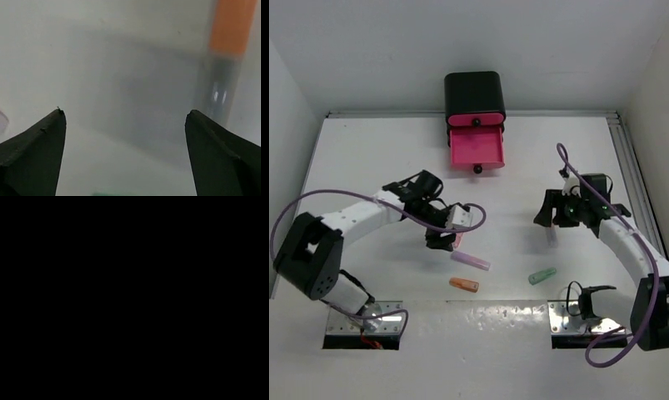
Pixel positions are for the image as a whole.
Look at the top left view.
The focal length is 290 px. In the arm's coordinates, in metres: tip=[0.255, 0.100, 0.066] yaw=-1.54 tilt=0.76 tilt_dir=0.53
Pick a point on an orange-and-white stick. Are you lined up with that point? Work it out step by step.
Orange-and-white stick: at (227, 51)
Where the gripper would land if lowered vertically: (169, 82)
Gap right in the picture ≈ 0.042 m
Gap up in the picture ≈ 0.027 m
Picture right, in the arm's axes = (cos(yaw), sin(yaw)) = (cos(-1.54), sin(-1.54)) = (0.031, -1.000)
Picture up, in the arm's axes = (-sin(yaw), cos(yaw)) = (1.000, 0.031)
Move = gap right × picture right + gap up × picture up = 0.042 × (0.031, -1.000) + 0.027 × (1.000, 0.031) = (0.028, -0.041) m
Goal = tip + move = (0.255, 0.100) + (0.028, -0.041) = (0.283, 0.059) m
Length of the move = √(0.028² + (-0.041)²) = 0.050 m
Lined up (within 0.02 m)? 0.050 ≥ 0.02, so no
